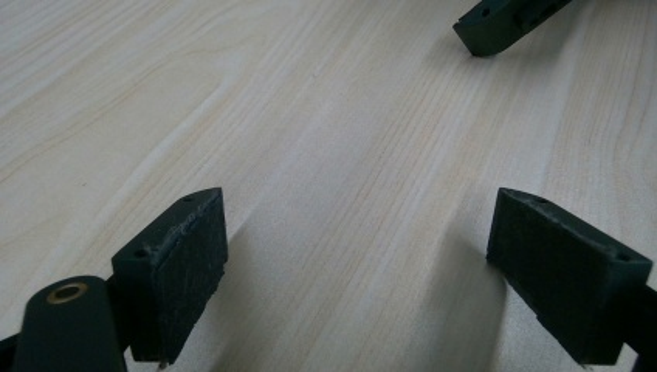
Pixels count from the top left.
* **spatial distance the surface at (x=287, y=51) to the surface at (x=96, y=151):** 0.08 m.
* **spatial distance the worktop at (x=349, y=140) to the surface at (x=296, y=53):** 0.05 m.
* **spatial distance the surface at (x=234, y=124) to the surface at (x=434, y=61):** 0.09 m.
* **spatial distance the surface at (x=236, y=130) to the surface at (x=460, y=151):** 0.08 m.
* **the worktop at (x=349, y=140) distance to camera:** 0.12 m.
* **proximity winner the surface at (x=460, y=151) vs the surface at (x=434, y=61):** The surface at (x=460, y=151).
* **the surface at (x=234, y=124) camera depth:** 0.13 m.
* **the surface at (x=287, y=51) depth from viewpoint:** 0.14 m.
